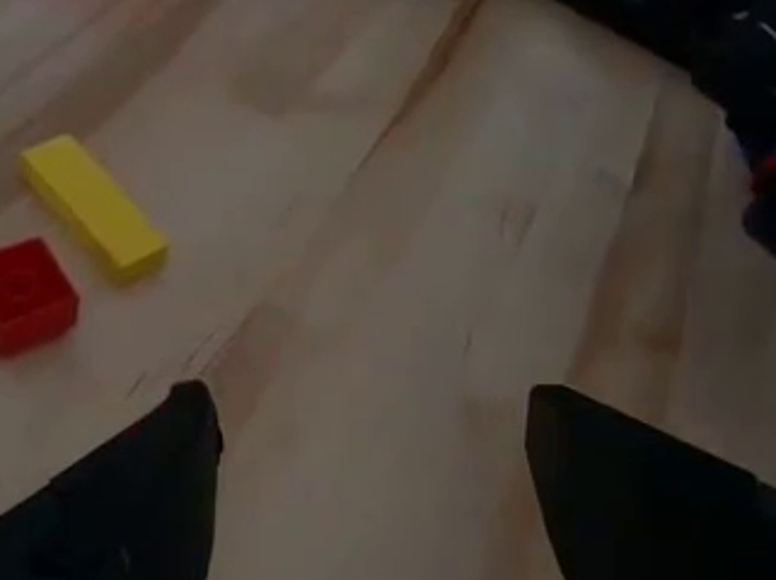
(1) What's the yellow bar's width? A rough figure will do.
Solution: 26 mm
(2) Of the red block at x=22, y=300 and the yellow bar, which has the smaller depth?
Solution: the red block
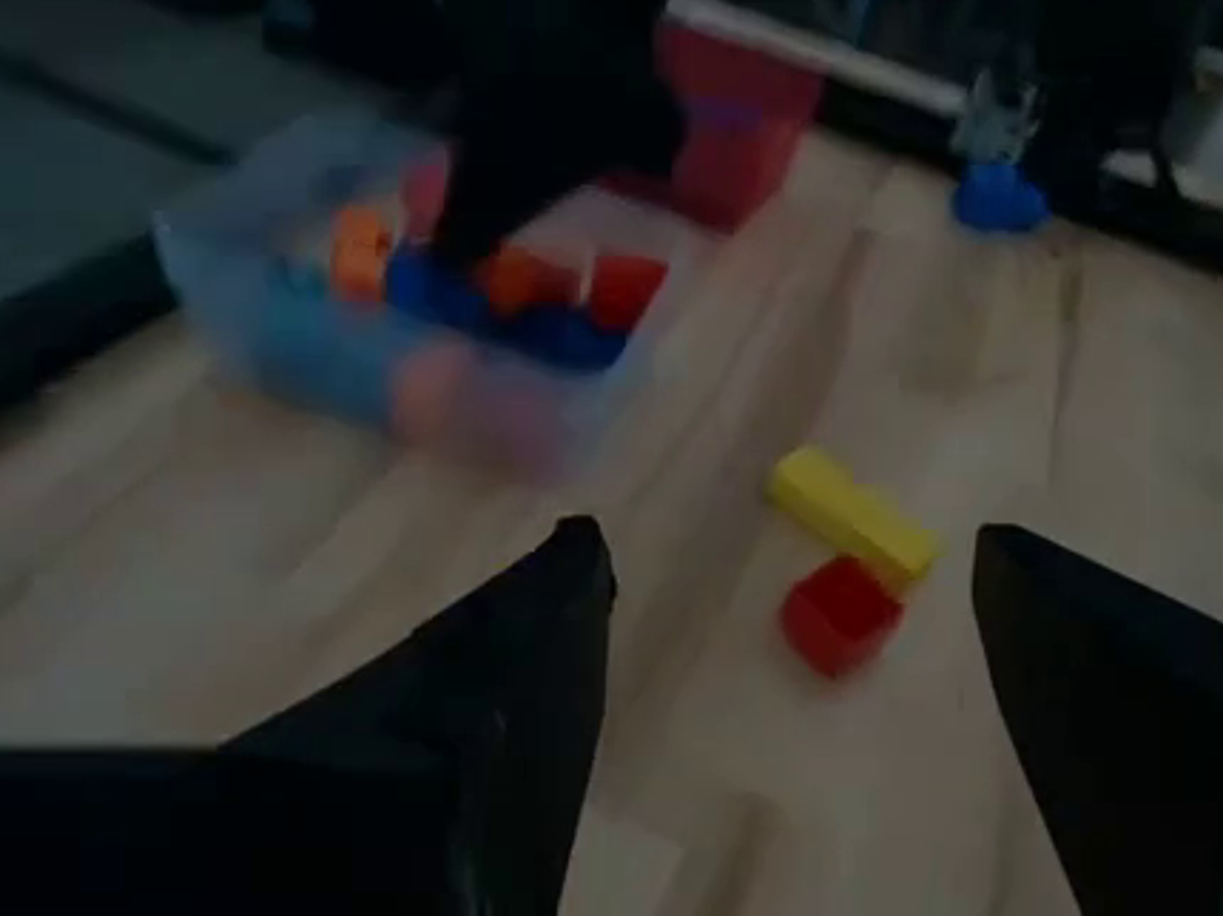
(3) What's the small red block at x=840, y=613's width? A rough figure will do.
Solution: 37 mm
